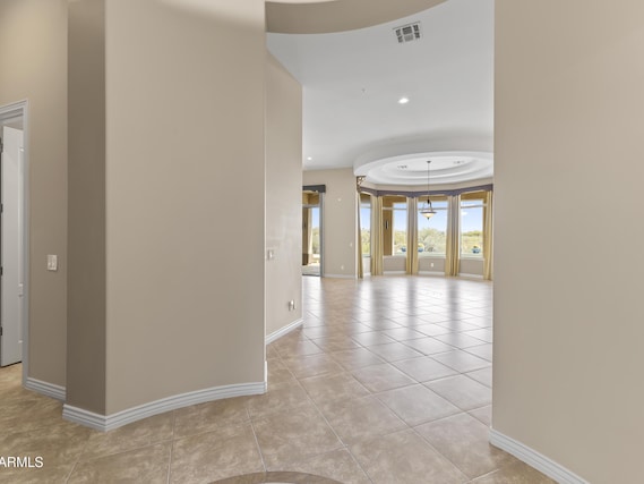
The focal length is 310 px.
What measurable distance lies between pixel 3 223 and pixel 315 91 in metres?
4.05

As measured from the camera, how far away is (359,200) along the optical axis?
33.6 feet

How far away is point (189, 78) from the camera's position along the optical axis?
2377 millimetres

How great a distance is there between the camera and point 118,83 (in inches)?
83.1

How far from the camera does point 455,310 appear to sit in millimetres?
5733

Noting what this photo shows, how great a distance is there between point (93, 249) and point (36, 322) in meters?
1.13

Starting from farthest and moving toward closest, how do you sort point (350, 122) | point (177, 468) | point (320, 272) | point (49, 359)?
1. point (320, 272)
2. point (350, 122)
3. point (49, 359)
4. point (177, 468)

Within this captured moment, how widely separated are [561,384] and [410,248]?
1016 cm

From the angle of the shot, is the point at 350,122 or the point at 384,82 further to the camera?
the point at 350,122

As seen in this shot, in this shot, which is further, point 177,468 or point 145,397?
point 145,397

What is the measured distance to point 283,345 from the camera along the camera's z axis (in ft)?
12.4

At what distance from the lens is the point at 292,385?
2.74 m

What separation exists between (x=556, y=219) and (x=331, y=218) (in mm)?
8616

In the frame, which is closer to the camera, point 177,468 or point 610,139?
point 610,139

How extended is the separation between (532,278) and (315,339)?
2787 millimetres

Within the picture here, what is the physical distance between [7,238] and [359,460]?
147 inches

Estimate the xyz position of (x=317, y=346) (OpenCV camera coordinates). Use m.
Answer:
(-0.05, 1.24, 3.75)

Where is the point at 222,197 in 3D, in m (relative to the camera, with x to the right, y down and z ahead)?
(-0.79, -0.35, 2.50)

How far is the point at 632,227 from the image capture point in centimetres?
137

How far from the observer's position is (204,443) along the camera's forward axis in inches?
76.8

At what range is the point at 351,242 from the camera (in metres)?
10.00

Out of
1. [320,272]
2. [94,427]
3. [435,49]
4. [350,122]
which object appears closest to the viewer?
[94,427]

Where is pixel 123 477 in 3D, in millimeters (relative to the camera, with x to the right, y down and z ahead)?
(-1041, 1240, 1666)
